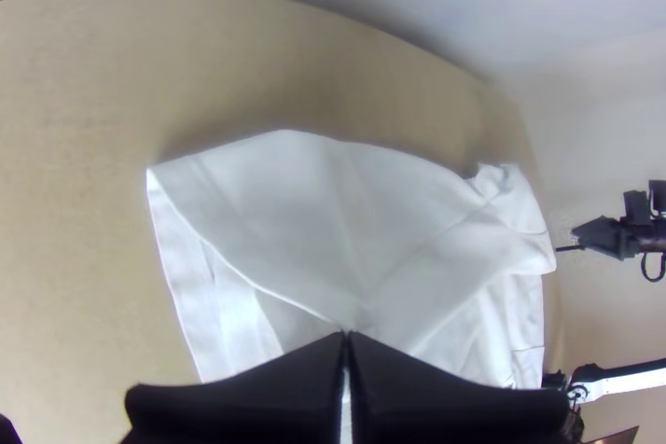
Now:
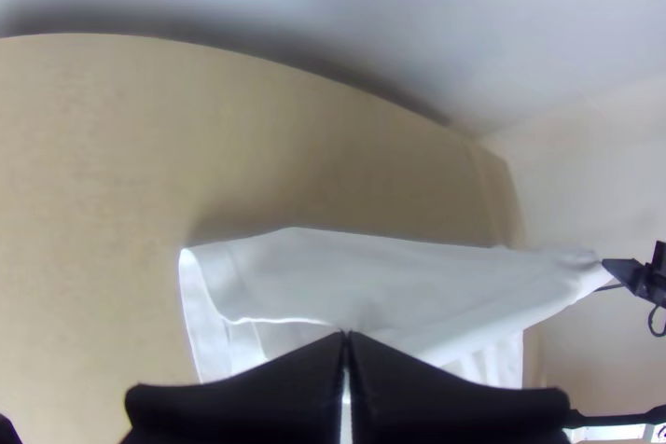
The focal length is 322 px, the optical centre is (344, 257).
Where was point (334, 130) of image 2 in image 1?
[329, 58]
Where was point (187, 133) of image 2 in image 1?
[162, 65]
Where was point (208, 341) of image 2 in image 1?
[188, 291]
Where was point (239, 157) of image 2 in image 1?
[220, 85]
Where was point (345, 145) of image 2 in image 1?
[342, 73]
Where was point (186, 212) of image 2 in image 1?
[160, 146]
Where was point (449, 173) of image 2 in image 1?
[456, 108]
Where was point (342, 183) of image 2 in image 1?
[341, 112]
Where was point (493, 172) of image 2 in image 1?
[502, 112]
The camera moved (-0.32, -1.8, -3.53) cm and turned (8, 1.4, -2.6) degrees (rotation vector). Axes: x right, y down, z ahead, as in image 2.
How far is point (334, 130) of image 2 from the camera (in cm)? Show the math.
Same point in image 1: (329, 58)
Lens distortion: too large to triangulate
Estimated depth ≈ 33.7 cm
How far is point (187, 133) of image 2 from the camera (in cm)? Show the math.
Same point in image 1: (162, 65)
Lens distortion: too large to triangulate
Estimated depth ≈ 22.0 cm
